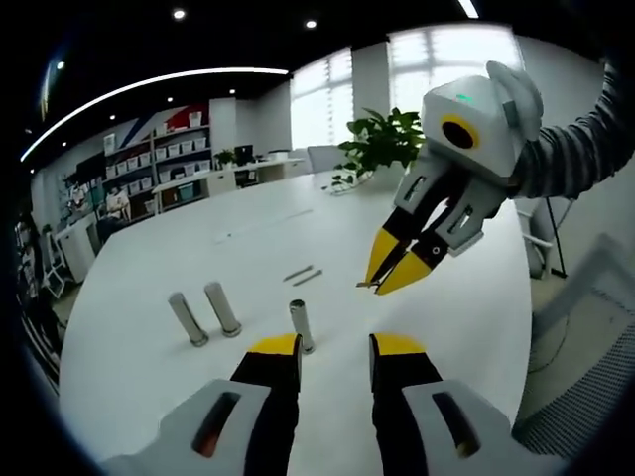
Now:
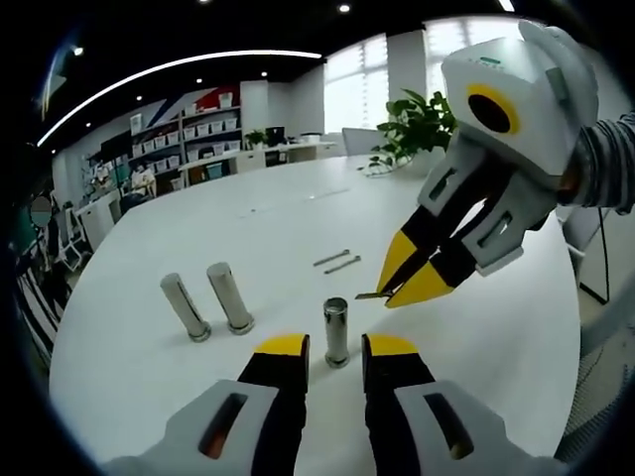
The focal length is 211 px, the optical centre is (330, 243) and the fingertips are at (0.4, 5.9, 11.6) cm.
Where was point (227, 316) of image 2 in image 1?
[221, 323]
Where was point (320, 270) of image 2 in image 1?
[289, 283]
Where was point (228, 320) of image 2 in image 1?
[222, 327]
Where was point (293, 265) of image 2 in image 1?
[267, 281]
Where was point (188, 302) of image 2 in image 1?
[190, 315]
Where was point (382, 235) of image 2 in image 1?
[349, 247]
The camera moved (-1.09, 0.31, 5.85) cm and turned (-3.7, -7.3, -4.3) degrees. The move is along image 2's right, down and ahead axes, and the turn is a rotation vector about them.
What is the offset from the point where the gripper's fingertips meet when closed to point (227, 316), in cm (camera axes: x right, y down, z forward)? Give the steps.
In image 1: (221, 323)
Lens distortion: too large to triangulate
Depth ≈ 15.7 cm
Right of the camera ≈ -8.8 cm
Down from the camera ≈ 6.3 cm
From the fingertips = (right, down, depth) - fingertips = (-8.8, 6.3, 15.7) - (0.4, 5.9, 11.6) = (-9.2, 0.4, 4.1) cm
Is that point where the fingertips would close? no
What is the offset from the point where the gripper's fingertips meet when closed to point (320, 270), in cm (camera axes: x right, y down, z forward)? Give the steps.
In image 1: (289, 283)
Lens distortion: small
Without the rotation = (289, 283) rotated by (3.7, 7.3, 4.3) degrees = (314, 266)
Shift in x = 314 - 320 = -6 px, too small to triangulate
Depth ≈ 24.7 cm
Right of the camera = (x - centre x) · depth / focal length = (320 - 330) · 24.7 / 211 = -1.2 cm
Down from the camera = (y - centre y) · depth / focal length = (270 - 243) · 24.7 / 211 = 3.2 cm
From the fingertips = (right, down, depth) - fingertips = (-1.2, 3.2, 24.7) - (0.4, 5.9, 11.6) = (-1.6, -2.7, 13.1) cm
Is that point where the fingertips would close? no
